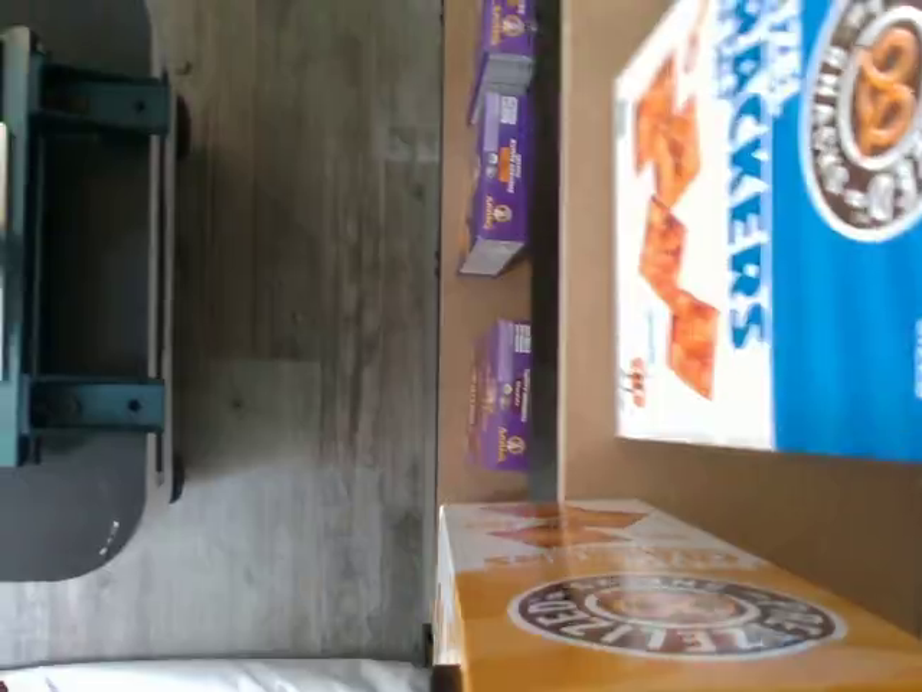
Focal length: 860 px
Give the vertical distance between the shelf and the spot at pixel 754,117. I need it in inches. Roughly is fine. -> 5 in
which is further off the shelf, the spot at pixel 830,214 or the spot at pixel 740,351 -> The spot at pixel 830,214
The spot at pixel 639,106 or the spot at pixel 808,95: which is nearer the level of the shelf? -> The spot at pixel 639,106
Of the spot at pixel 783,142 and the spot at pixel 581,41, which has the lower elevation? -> The spot at pixel 581,41
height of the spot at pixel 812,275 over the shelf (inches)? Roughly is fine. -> 6 in
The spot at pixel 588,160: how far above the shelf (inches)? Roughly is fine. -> 0 in
